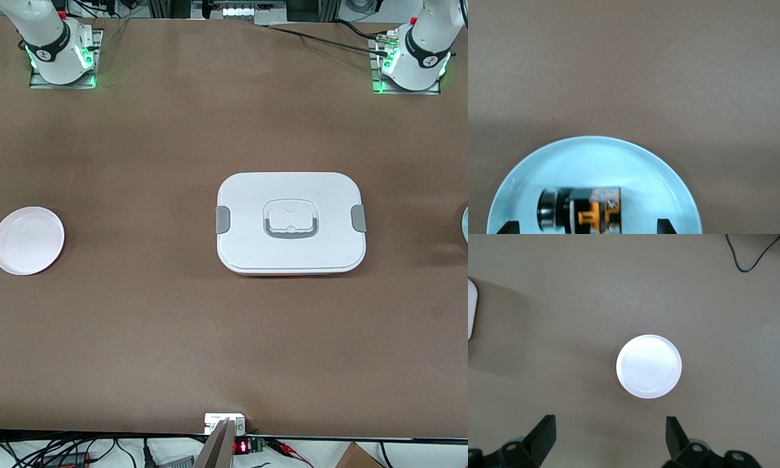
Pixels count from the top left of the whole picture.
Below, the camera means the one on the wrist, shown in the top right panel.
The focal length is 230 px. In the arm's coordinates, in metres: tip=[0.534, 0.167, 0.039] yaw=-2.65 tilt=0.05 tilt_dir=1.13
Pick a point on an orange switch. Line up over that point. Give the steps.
Orange switch: pixel (580, 210)
Spot straight below the gripper: (592, 214)
Gap right in the image ≈ -0.009 m
Gap up in the image ≈ 0.002 m
Image right, in the arm's axes = (cos(yaw), sin(yaw)) = (cos(-2.65), sin(-2.65)) = (-0.882, -0.472)
Image up, in the arm's axes = (-sin(yaw), cos(yaw)) = (0.472, -0.882)
Move = gap right · image right + gap up · image up = -0.009 · (-0.882, -0.472) + 0.002 · (0.472, -0.882) = (0.009, 0.002) m
Target = tip + move = (0.534, 0.167) + (0.009, 0.002) = (0.543, 0.169) m
Length of the move = √(0.009² + 0.002²) = 0.009 m
Lined up already (within 0.02 m)? 0.009 < 0.02, so yes
